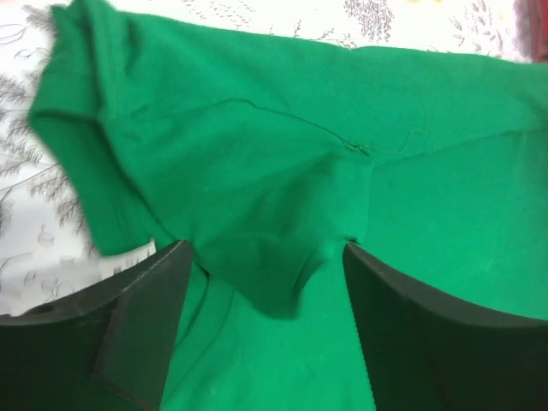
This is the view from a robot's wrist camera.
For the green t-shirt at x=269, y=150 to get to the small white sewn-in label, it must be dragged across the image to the left.
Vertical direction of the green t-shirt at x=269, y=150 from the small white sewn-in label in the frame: up
